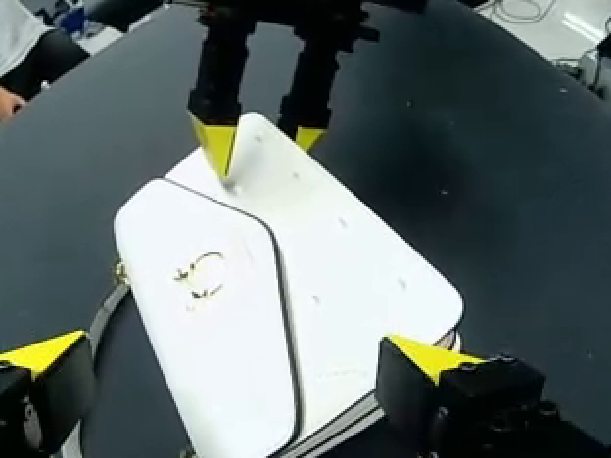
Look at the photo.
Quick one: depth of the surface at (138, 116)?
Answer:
43.1 cm
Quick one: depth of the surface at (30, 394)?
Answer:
6.7 cm
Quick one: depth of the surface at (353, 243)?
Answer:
17.9 cm
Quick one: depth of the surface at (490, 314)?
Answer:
21.1 cm
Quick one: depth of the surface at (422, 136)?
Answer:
29.3 cm
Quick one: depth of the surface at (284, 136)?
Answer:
25.2 cm
